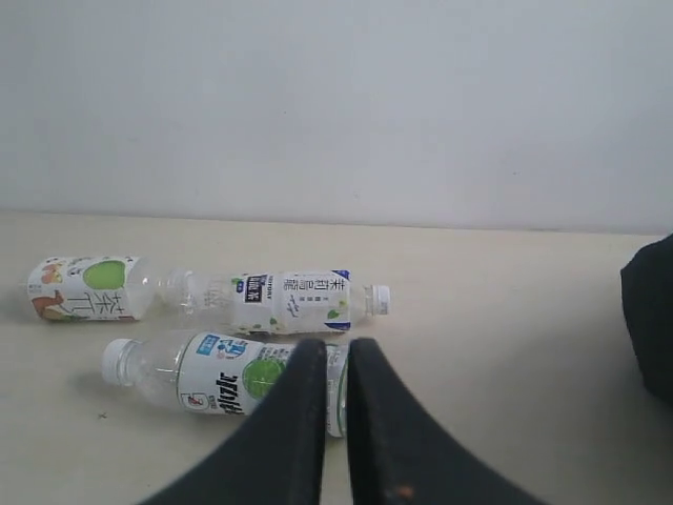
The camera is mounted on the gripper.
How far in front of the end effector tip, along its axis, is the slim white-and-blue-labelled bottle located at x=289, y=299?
36.1 centimeters from the fingertips.

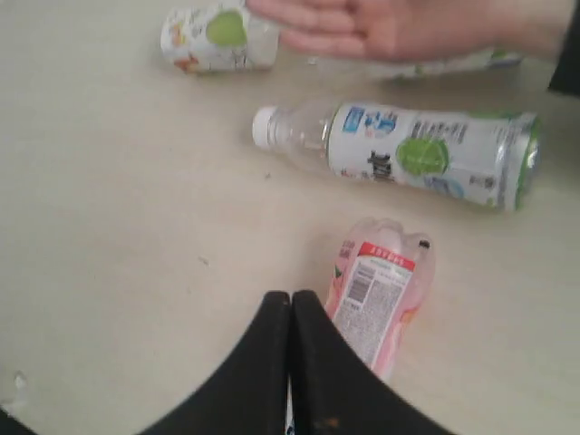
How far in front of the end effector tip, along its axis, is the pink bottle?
14.7 centimeters from the fingertips.

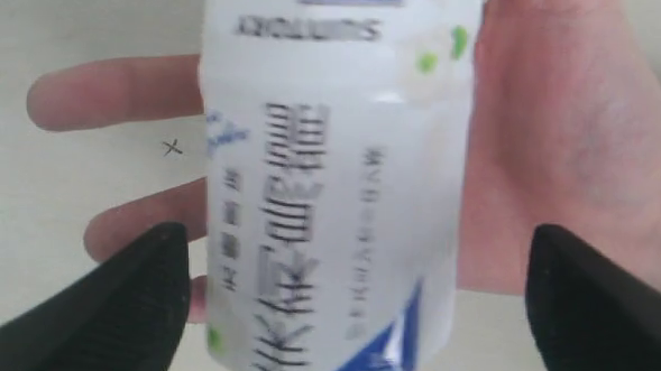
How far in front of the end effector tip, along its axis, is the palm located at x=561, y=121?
1.8 centimeters from the fingertips.

